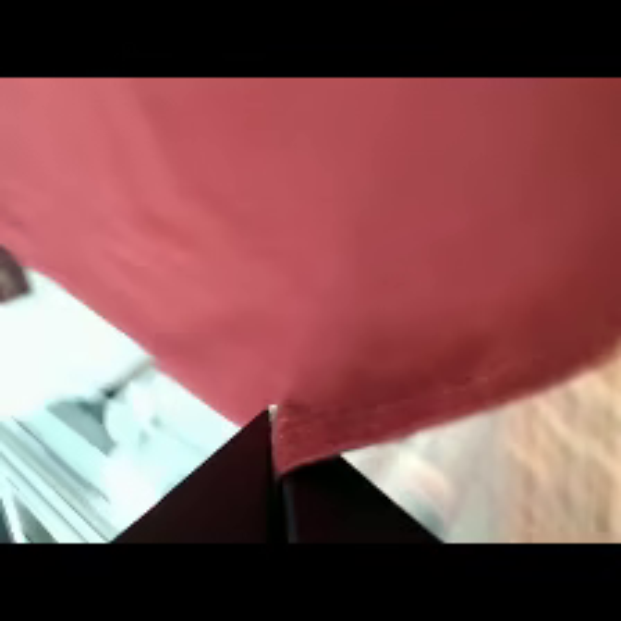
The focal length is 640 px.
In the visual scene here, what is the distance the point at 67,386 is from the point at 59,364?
1.8 cm

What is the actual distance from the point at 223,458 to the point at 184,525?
3.3 cm

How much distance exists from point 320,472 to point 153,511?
4.1 centimetres

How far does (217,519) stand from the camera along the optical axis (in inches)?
5.02

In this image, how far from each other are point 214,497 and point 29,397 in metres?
0.488

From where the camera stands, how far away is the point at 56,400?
51.8 centimetres

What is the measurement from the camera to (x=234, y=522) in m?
0.127

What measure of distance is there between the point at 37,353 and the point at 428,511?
0.383 metres

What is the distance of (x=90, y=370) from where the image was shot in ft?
1.455

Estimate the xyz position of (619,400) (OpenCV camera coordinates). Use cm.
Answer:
(9.1, 1.4, 16.6)

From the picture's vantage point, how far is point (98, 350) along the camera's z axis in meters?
0.420

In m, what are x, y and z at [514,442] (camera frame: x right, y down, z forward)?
(0.075, 0.030, 0.195)

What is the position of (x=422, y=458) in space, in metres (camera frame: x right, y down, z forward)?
(0.054, 0.041, 0.226)

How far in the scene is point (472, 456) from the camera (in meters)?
0.209

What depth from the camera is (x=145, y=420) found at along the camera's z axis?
39.7 cm

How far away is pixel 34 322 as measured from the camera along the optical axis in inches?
19.67

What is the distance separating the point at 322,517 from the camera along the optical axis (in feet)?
0.423

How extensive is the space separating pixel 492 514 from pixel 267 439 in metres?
0.089
